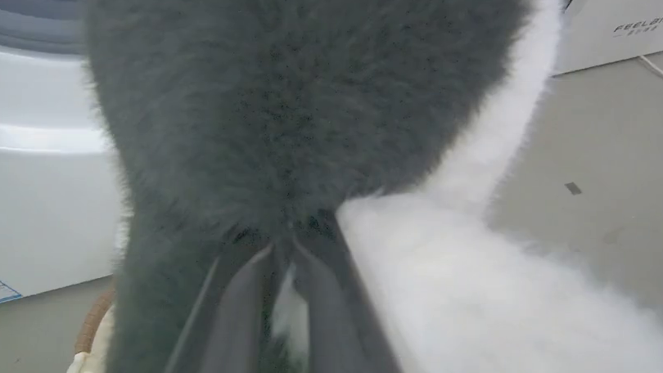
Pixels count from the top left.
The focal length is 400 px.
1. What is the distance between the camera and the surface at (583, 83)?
77.2 cm
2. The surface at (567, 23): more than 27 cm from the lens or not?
yes
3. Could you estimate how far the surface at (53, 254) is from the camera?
40.1 cm
